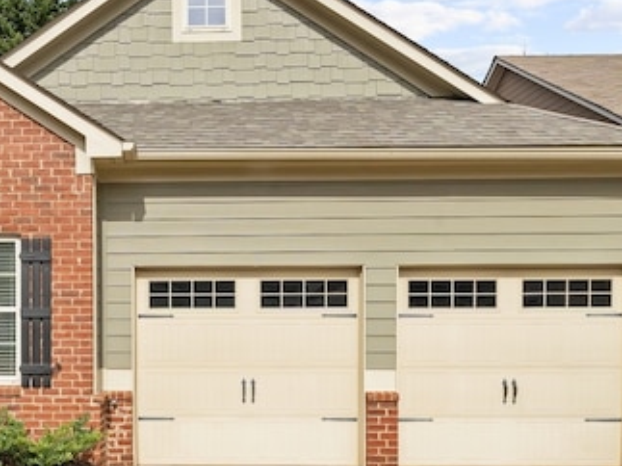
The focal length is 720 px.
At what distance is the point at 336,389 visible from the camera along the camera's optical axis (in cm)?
851

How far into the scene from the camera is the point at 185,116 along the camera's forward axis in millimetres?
9661

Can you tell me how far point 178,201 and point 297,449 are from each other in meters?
3.22

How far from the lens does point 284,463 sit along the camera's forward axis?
840 cm

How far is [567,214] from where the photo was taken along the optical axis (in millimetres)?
8848

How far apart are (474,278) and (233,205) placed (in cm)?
297

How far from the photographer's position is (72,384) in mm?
7542

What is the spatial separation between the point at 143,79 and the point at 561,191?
232 inches

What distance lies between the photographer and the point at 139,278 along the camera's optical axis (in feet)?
27.2

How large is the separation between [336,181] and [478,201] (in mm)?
1685

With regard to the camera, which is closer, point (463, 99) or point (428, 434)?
point (428, 434)

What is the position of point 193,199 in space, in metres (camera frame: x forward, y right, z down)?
(8.32, -1.38, -0.39)

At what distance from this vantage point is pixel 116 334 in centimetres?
810

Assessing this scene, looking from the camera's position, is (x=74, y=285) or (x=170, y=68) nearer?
(x=74, y=285)

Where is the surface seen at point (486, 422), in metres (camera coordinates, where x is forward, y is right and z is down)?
(8.70, 2.02, 2.22)

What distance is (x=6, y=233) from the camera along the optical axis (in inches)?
297

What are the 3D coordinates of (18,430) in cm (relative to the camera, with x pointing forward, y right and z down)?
(694, -295, 199)

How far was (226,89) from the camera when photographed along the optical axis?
1059cm

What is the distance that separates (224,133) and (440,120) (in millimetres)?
2883

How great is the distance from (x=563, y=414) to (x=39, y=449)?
5.95 m

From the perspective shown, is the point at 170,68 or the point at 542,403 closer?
the point at 542,403
